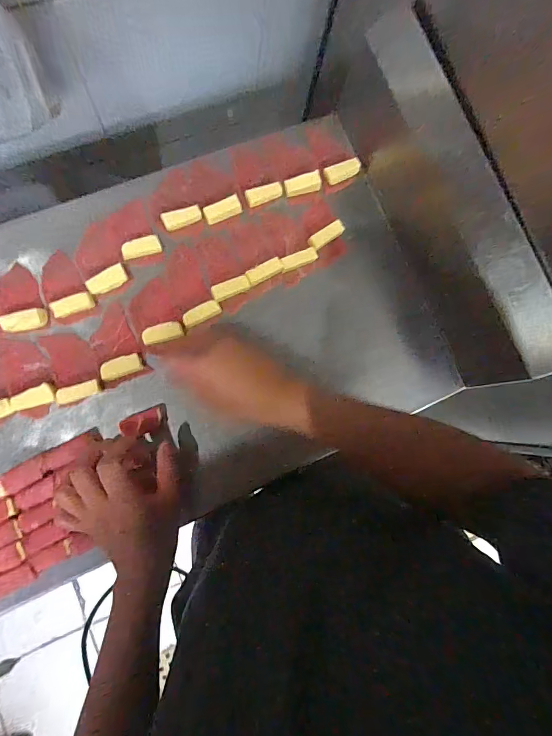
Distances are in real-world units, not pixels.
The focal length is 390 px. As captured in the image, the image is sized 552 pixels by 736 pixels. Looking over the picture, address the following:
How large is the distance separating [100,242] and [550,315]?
52.4 cm

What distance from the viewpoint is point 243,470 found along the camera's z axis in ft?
1.45

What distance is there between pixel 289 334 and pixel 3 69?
16.93 inches

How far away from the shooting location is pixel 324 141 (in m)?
0.55

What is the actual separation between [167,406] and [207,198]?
27.7 cm

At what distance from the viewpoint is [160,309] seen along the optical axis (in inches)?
19.89

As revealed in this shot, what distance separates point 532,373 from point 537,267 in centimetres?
11.0

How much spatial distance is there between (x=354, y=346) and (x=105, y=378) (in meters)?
0.32

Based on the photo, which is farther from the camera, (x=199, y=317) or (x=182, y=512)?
(x=199, y=317)

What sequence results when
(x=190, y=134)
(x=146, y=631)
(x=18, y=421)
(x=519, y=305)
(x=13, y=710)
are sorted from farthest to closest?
1. (x=13, y=710)
2. (x=190, y=134)
3. (x=18, y=421)
4. (x=519, y=305)
5. (x=146, y=631)

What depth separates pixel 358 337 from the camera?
1.745ft

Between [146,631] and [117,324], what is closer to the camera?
[146,631]

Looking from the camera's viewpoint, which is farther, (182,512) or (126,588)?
(182,512)

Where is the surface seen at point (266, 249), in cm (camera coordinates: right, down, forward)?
(-1.3, -15.8, 52.4)

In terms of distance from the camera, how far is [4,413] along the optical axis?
0.45 metres

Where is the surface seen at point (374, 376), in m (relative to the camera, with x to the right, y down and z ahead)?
(0.135, 0.011, 0.539)

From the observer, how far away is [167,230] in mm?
500

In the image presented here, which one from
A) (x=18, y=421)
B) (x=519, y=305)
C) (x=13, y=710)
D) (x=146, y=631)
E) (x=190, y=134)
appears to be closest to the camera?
(x=146, y=631)

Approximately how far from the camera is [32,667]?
1.33 meters

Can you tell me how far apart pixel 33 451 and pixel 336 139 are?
575 mm

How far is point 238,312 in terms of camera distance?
0.51 m

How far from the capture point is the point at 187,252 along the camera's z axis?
0.51 m

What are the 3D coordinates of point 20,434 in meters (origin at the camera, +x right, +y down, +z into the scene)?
(-0.301, 0.078, 0.462)
